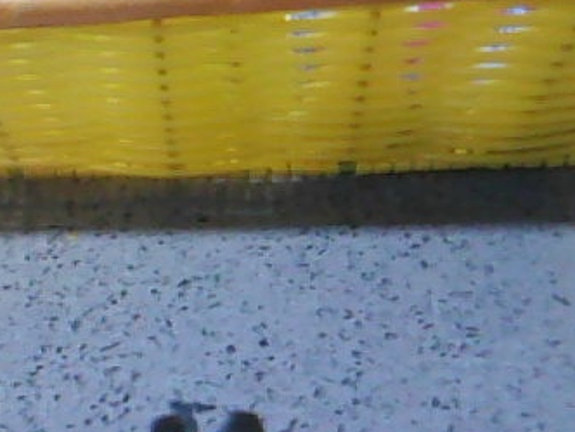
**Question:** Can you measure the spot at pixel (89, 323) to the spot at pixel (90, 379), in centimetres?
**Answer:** 1.8 cm

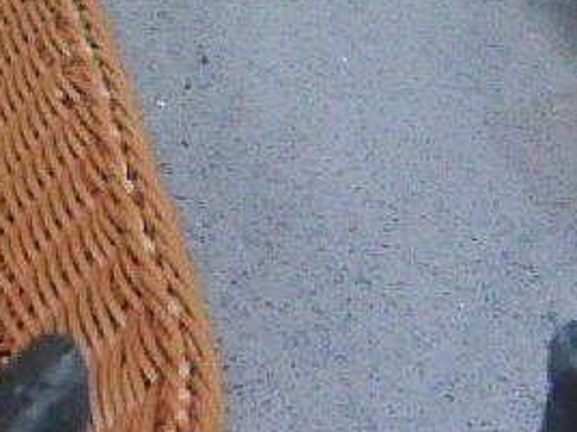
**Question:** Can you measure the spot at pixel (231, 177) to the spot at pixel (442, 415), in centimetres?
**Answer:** 12.5 cm

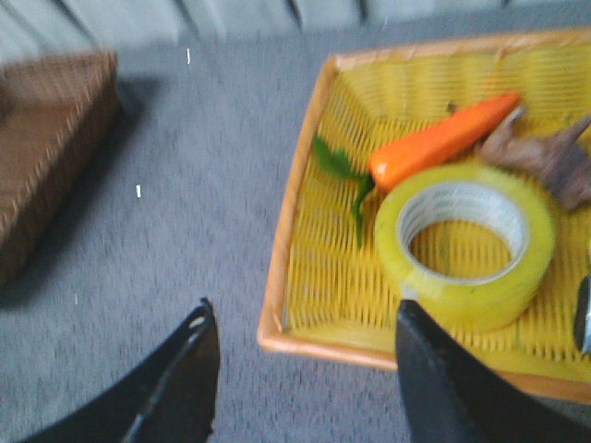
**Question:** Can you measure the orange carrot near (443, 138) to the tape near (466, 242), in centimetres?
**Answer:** 8.5 cm

